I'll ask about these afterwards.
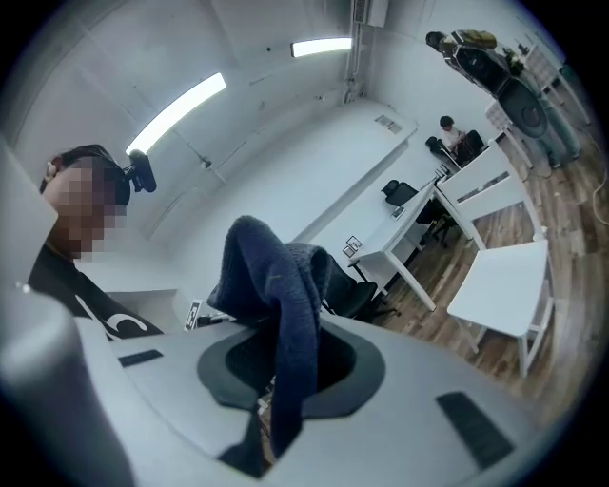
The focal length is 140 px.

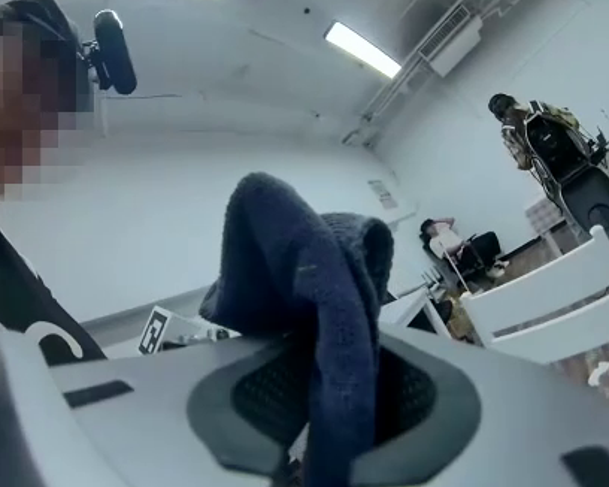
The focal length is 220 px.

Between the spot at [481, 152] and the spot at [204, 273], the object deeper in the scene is the spot at [481, 152].
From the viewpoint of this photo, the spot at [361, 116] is 2.97 m away.
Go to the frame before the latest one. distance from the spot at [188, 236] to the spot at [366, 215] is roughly 2.93 m
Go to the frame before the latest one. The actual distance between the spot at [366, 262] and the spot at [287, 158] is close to 2.10 m.
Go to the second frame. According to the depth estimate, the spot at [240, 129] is 2.42 m from the camera.
